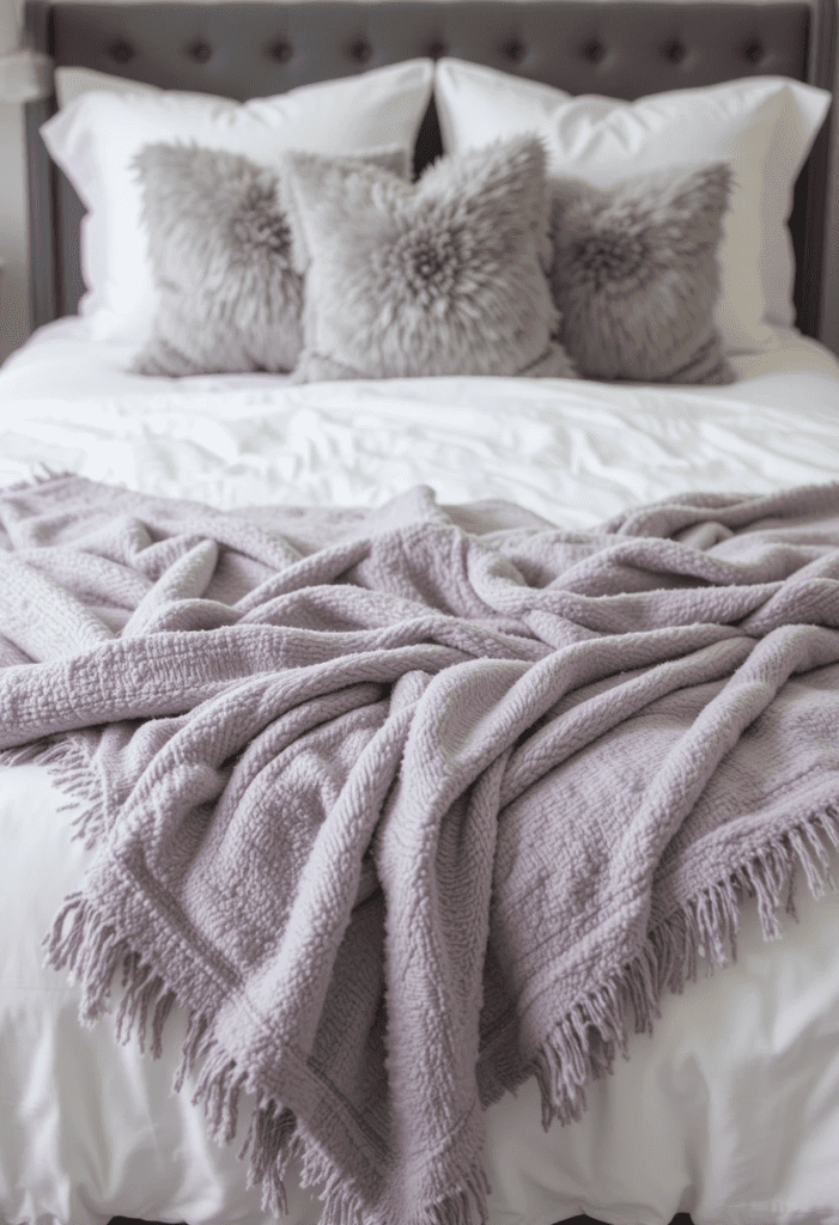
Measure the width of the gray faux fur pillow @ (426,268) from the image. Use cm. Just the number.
40.3
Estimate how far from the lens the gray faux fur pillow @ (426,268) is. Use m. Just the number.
2.919
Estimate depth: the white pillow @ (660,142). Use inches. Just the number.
129.2
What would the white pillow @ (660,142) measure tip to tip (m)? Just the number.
0.719
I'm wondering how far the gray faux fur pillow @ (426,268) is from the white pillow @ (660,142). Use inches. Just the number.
25.3
